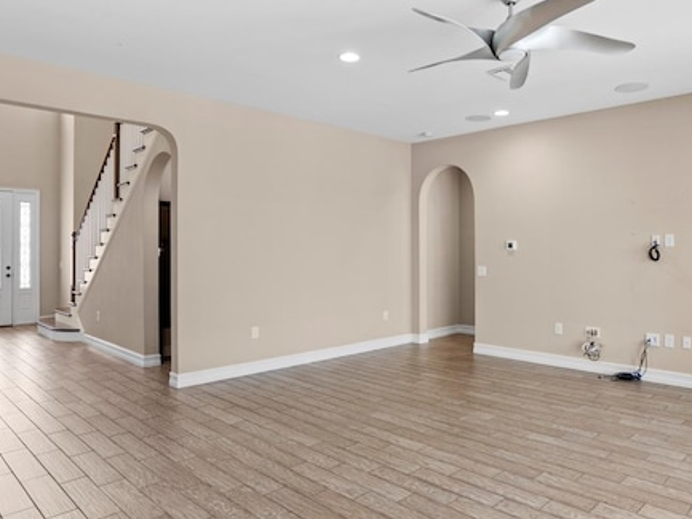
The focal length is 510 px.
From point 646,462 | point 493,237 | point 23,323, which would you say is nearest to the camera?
point 646,462

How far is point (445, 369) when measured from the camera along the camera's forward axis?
5.69 m

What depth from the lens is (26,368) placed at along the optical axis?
6.32 metres

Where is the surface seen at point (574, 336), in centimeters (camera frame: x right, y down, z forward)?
(262, 88, 554)

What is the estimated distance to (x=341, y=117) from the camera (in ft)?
19.4

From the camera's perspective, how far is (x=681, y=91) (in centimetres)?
456

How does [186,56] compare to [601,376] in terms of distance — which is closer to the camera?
[186,56]

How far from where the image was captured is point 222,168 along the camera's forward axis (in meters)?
5.45

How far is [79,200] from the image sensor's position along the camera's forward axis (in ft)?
32.2

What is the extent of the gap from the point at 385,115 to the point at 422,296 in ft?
8.91

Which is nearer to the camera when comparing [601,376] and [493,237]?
[601,376]

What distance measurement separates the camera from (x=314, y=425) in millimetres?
4011

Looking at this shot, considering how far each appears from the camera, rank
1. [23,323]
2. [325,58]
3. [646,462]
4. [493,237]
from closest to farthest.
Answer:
[646,462], [325,58], [493,237], [23,323]

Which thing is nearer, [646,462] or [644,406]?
[646,462]

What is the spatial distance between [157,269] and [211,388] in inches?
70.6

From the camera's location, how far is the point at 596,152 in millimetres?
5301

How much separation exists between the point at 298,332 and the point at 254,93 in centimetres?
274

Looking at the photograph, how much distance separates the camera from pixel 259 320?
5787 mm

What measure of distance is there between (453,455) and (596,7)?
9.92 feet

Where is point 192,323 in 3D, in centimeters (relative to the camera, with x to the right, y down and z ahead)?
(-151, 64, 529)

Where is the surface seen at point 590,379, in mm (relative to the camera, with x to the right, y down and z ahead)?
(2557, 1253, 5055)

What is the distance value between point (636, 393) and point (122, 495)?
424 centimetres

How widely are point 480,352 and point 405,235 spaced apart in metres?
1.97
